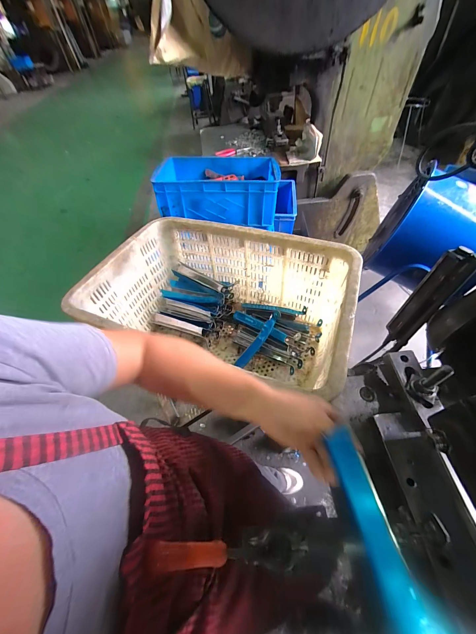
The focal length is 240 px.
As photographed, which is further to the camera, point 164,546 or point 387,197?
point 387,197

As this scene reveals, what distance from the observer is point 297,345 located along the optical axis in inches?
27.75

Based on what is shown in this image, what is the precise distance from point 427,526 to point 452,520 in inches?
2.18

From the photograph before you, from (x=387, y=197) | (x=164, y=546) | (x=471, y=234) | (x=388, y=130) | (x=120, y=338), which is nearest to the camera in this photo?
(x=164, y=546)

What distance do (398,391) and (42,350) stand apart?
53.6 cm

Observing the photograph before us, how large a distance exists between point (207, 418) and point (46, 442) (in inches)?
42.05

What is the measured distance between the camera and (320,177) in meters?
1.239

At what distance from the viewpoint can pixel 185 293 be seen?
770mm

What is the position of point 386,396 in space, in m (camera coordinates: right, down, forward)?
(0.287, 0.155, 0.473)

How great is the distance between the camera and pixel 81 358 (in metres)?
0.244

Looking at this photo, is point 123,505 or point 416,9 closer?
point 123,505

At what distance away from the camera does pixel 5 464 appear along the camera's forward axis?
157 millimetres

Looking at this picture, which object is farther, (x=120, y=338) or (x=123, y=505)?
(x=120, y=338)

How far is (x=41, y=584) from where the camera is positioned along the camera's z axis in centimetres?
14.4

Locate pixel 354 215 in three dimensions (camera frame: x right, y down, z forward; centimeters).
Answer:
(65.5, -57.3, 137.8)

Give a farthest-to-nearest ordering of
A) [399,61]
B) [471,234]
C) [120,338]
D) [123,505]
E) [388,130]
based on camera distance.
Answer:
[388,130], [399,61], [471,234], [120,338], [123,505]

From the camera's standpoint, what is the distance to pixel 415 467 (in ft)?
1.233

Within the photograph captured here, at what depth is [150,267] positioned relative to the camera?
2.369 feet

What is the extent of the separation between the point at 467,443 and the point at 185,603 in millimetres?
405

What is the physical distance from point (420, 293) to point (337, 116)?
3.203 ft

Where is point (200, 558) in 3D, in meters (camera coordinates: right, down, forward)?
(-0.039, 0.253, 0.256)

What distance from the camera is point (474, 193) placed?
0.819 meters

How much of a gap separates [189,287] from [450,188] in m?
0.940
